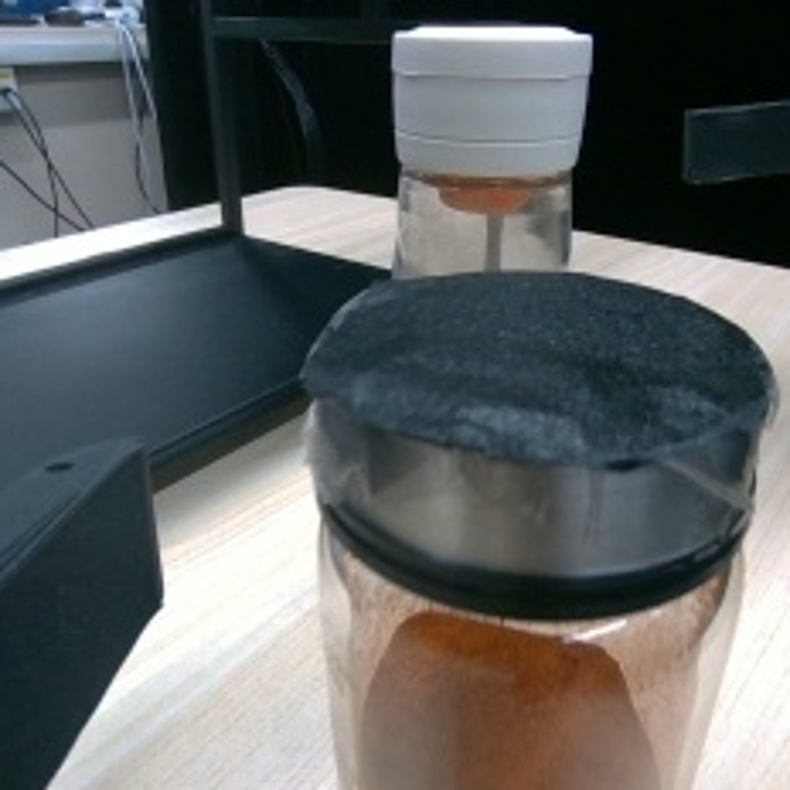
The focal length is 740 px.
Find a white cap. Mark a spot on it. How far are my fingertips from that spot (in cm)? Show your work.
Where the fingertips would meet: at (498, 459), depth ≈ 11.4 cm
White cap: at (488, 80), depth ≈ 19.5 cm
Forward = object depth − fingertip depth = 19.5 − 11.4 = 8.1 cm
Right of the fingertips ≈ 0.5 cm
Down from the fingertips ≈ -9.5 cm
Total distance = √(forward² + right² + down²) = √(8.1² + 0.5² + (-9.5)²) = 12.5 cm
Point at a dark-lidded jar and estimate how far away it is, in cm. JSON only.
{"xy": [543, 406], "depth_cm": 7.8}
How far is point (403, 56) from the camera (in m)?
0.204
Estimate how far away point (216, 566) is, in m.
0.221
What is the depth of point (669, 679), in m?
0.088
